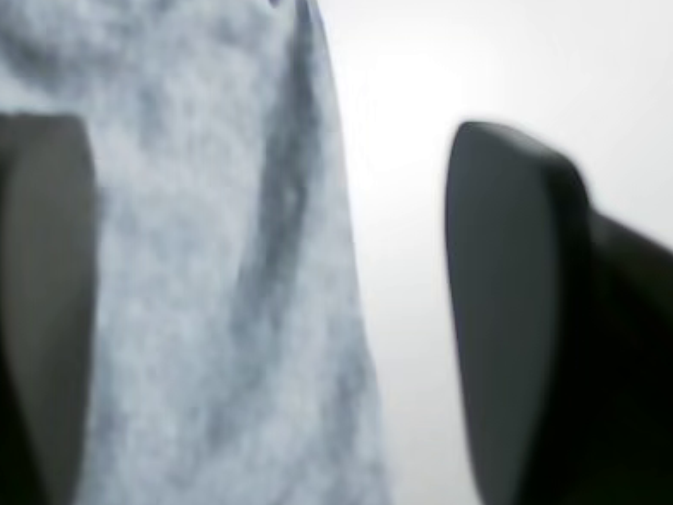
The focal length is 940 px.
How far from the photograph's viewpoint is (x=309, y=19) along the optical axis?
10.85 inches

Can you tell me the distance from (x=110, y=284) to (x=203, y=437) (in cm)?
4.6

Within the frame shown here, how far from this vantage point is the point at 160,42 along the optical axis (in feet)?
0.808

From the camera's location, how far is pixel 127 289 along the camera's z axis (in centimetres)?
23.1

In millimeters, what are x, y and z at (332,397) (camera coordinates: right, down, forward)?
(-2, 41, 264)

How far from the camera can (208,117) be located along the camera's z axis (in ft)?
0.828

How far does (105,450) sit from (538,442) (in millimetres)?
154

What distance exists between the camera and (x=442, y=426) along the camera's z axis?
0.289m

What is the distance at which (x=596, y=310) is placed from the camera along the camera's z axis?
8.7 centimetres

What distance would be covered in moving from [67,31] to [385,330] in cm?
12.3

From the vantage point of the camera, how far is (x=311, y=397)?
26.0 cm

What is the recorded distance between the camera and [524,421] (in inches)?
3.65

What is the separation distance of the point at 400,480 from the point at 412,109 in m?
0.114

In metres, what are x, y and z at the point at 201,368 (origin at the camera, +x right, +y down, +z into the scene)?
(-0.035, 0.030, 0.241)

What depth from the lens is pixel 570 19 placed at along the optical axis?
35.1 centimetres

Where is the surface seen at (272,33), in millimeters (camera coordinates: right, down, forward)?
(-19, -62, 268)

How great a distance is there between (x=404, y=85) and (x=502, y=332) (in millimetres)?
206
